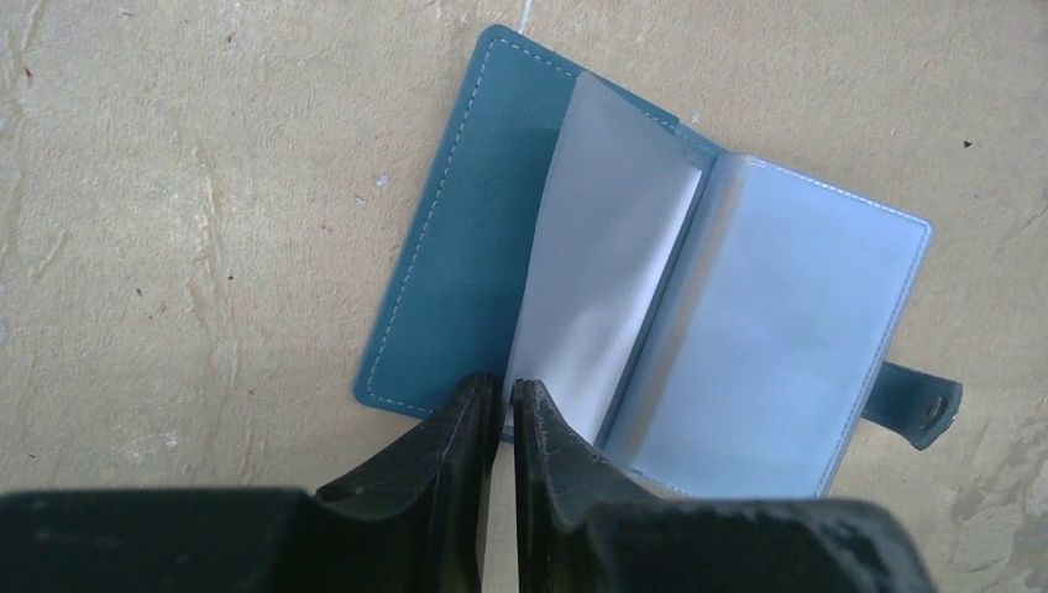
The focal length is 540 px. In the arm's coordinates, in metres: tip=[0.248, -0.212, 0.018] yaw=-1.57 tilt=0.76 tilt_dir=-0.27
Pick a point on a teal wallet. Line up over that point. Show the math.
Teal wallet: pixel (445, 324)
Where the gripper would land: (503, 385)
Offset right in the image ≈ -0.015 m
Offset up in the image ≈ 0.017 m
Image right, in the arm's axes = (cos(yaw), sin(yaw)) = (cos(-1.57), sin(-1.57)) = (0.001, -1.000)
Image up, in the arm's axes = (-sin(yaw), cos(yaw)) = (1.000, 0.001)
Move = offset right · image right + offset up · image up = -0.015 · (0.001, -1.000) + 0.017 · (1.000, 0.001) = (0.017, 0.015) m
New position = tip + move = (0.248, -0.212) + (0.017, 0.015) = (0.265, -0.197) m
Distance to move = √(0.017² + 0.015²) = 0.023 m
Lined up already (within 0.02 m)? 0.023 ≥ 0.02, so no
